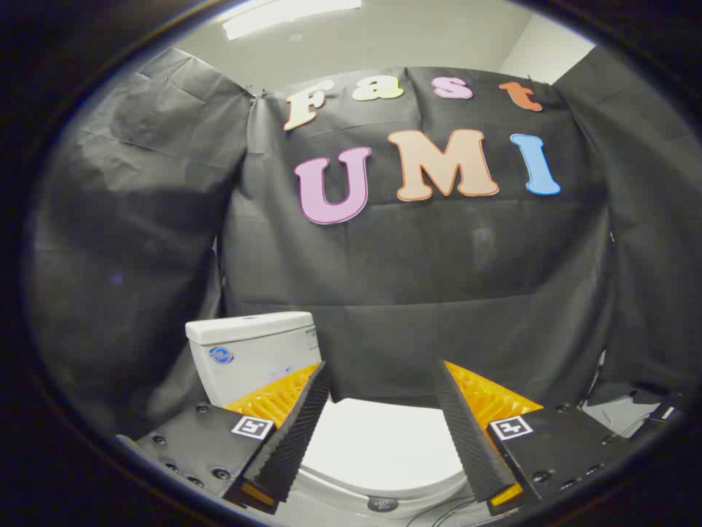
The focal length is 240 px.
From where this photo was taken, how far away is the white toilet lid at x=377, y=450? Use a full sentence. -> The distance from the camera to the white toilet lid at x=377, y=450 is 330 mm.
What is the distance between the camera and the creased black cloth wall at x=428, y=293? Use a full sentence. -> The creased black cloth wall at x=428, y=293 is at a depth of 727 mm.
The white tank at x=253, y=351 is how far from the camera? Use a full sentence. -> Along the camera's viewing axis, the white tank at x=253, y=351 is 486 mm out.
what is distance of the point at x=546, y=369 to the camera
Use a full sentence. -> The distance from the camera to the point at x=546, y=369 is 546 mm.
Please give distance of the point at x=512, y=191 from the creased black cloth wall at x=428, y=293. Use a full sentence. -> Taking depth into account, the point at x=512, y=191 and the creased black cloth wall at x=428, y=293 are 501 mm apart.
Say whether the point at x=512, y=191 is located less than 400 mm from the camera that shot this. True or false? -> False.
